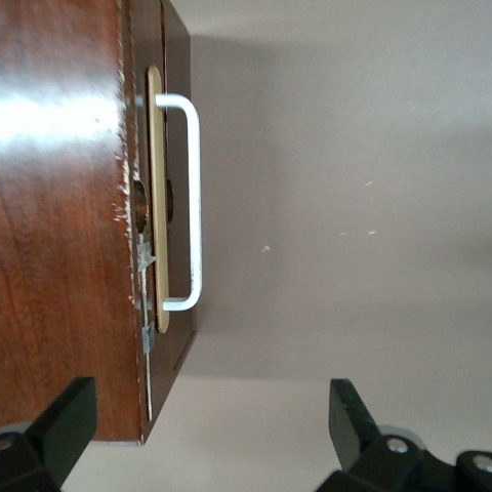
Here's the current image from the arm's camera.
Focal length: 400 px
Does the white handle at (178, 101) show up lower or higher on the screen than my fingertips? higher
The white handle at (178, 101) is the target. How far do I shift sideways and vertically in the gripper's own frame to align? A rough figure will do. 3 centimetres to the left, 16 centimetres up
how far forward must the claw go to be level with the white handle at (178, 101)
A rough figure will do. 14 centimetres
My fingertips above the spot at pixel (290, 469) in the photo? yes
